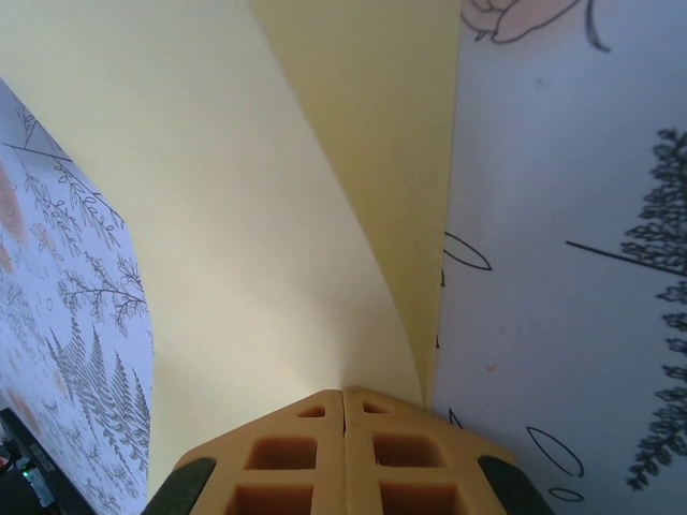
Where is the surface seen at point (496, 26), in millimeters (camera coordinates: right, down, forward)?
(19, -28, 51)

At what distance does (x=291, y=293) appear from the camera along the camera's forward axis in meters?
0.090

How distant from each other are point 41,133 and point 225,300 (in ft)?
0.329

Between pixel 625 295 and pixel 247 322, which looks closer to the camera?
pixel 625 295

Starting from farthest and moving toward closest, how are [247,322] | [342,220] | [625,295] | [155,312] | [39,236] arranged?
[39,236] → [155,312] → [247,322] → [342,220] → [625,295]

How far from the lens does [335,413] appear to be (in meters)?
0.078

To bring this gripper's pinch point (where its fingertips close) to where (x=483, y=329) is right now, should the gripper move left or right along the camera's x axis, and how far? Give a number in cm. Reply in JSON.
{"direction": "right", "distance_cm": 2.1}

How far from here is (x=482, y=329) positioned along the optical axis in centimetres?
6.7

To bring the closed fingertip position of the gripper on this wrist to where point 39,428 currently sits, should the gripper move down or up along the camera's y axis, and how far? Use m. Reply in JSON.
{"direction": "down", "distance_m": 0.114}

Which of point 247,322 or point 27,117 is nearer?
point 247,322

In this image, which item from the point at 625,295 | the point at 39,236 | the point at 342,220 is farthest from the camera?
the point at 39,236

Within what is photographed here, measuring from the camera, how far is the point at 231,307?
0.107 metres

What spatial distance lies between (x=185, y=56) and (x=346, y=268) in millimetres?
53

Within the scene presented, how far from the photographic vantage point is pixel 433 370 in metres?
0.076

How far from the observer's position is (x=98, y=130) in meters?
0.116

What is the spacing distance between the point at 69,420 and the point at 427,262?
303 mm

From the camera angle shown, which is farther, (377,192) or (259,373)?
(259,373)

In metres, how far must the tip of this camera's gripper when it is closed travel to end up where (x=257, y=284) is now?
0.035

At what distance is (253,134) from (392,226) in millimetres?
32

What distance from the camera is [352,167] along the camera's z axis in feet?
0.226

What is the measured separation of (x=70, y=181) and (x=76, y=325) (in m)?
0.083

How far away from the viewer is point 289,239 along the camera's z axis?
84 millimetres

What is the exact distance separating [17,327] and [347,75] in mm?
310

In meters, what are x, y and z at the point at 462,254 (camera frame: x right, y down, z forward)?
(0.018, 0.000, 0.065)

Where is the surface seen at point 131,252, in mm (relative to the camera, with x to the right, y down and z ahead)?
(-68, -1, 134)

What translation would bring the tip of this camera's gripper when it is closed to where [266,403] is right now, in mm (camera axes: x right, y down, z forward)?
(-22, 5, 20)

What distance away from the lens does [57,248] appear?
0.576ft
